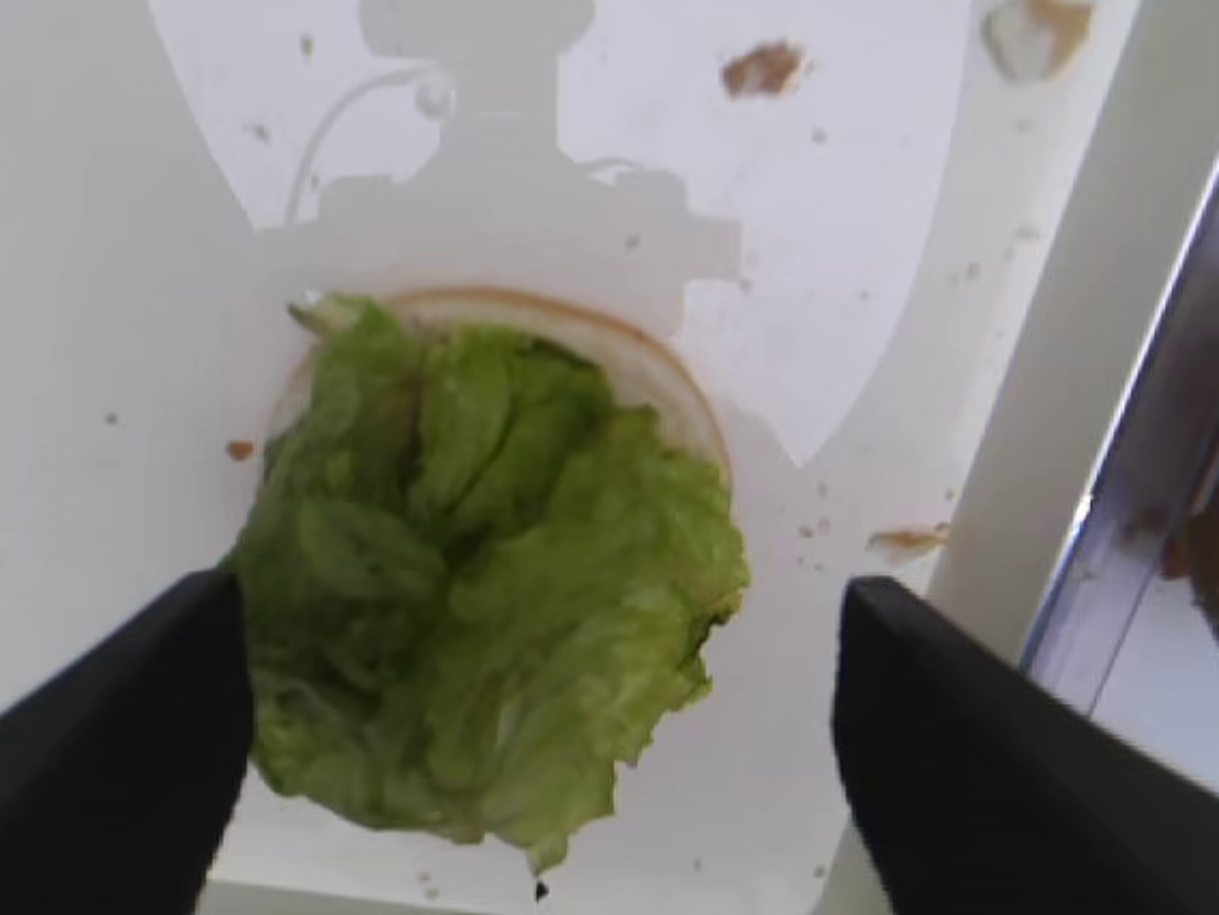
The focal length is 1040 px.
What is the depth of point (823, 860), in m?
0.239
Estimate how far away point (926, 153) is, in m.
0.190
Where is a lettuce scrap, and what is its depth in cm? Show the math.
Pixel: (488, 572)
Endpoints: (411, 828), (553, 346)
Size in pixels = √((553 − 411)² + (828 − 346)²) = 502 px
Real size ≈ 8.5 cm
Distance from the camera = focal length × real size / size in pixels = 1040 × 8.5 / 502 = 17.6 cm
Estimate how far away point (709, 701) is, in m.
0.224
